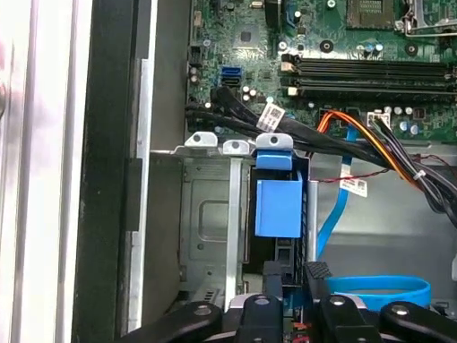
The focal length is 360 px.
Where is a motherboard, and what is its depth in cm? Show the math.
Position in the image: (302, 4)
Edge pixels: (192, 32), (452, 32)
Size in pixels = 452 - 192 = 260 px
Physical size ≈ 22.5 cm
Distance from the camera = focal length × physical size / size in pixels = 360 × 22.5 / 260 = 31.2 cm
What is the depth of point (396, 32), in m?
0.31
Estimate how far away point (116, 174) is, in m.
0.15
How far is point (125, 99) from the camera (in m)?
0.15
